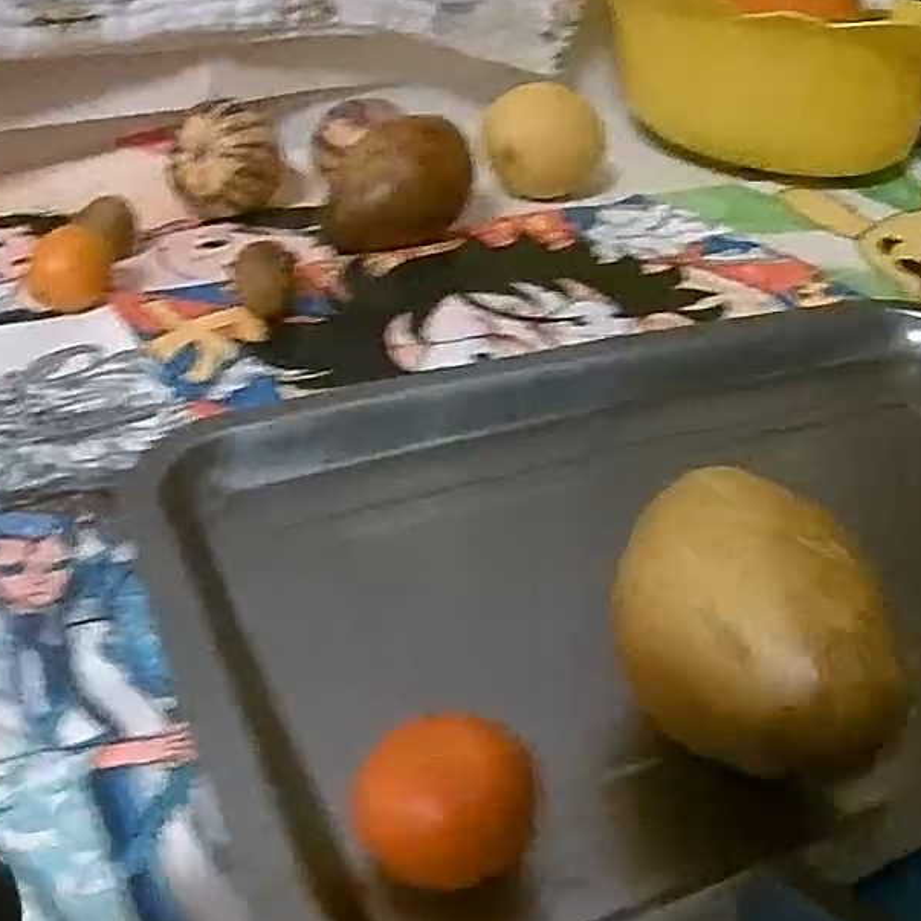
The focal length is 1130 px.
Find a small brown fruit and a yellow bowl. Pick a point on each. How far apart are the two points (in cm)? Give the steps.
Small brown fruit: at (399, 191), depth: about 43.0 cm
Yellow bowl: at (781, 93), depth: about 48.6 cm
Offset in the image plane: about 20.4 cm
Depth offset = 48.6 - 43.0 = 5.6 cm
Total distance = sqrt(offset in the image plane^2 + depth offset^2) = sqrt(20.4^2 + 5.6^2) = 21.2 cm
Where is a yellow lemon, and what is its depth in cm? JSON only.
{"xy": [542, 135], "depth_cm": 47.8}
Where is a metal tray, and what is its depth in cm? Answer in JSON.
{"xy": [356, 562], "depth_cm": 28.8}
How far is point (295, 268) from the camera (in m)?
0.404
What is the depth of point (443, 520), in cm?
30.2
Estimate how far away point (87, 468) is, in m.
0.322
